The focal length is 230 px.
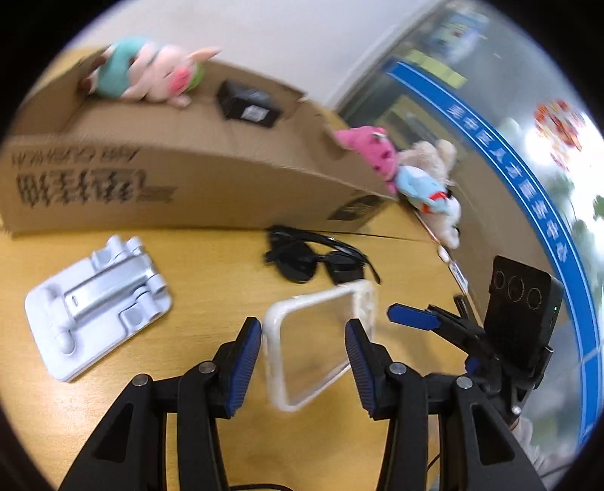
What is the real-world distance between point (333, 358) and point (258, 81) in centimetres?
48.8

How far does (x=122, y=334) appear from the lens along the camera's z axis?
0.105m

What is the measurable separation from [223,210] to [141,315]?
0.106 metres

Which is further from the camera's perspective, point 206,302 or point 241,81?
point 241,81

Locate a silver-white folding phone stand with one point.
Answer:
[98,302]

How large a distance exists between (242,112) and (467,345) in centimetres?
44.1

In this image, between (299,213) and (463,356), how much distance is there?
443 millimetres

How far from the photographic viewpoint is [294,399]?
0.437 feet

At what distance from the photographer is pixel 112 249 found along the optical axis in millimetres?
120

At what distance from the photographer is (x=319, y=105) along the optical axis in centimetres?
88.1

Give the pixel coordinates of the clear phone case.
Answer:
(319, 342)

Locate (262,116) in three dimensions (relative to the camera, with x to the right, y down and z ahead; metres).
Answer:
(-0.070, -0.252, 0.341)

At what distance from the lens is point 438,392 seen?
0.200 feet

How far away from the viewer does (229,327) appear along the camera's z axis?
164 mm

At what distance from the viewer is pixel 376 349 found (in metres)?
0.088

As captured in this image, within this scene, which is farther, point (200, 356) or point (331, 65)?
point (331, 65)

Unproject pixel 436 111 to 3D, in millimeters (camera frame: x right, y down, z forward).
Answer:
(521, -588, 656)

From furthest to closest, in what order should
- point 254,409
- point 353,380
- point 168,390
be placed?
point 353,380
point 254,409
point 168,390

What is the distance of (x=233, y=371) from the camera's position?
0.243ft
